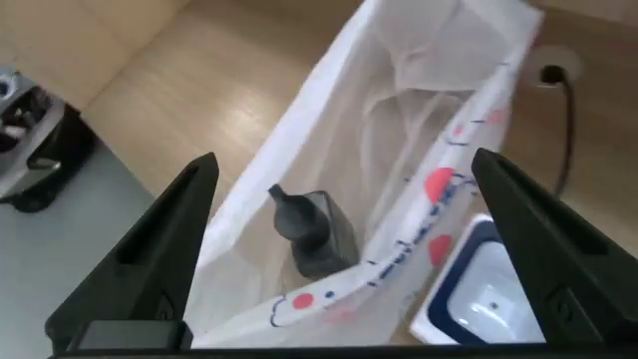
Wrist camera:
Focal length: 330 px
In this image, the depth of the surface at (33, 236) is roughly 136.8cm.
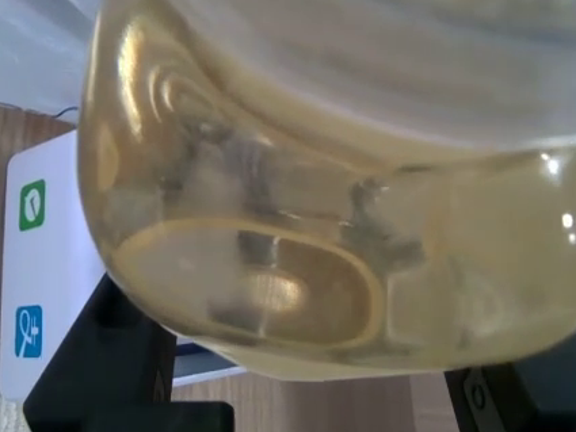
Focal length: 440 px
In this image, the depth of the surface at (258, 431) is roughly 27.8cm.
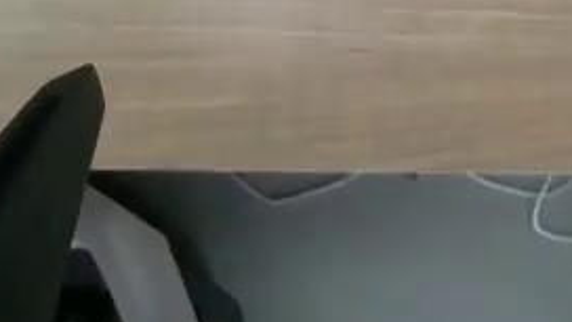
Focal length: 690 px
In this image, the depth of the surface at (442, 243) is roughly 108.8cm.
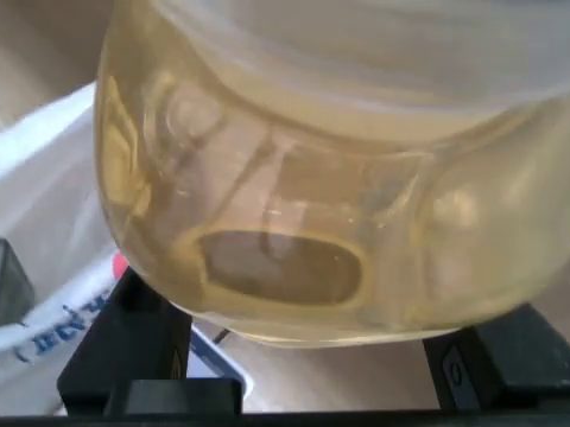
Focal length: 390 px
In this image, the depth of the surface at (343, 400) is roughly 38.1cm.
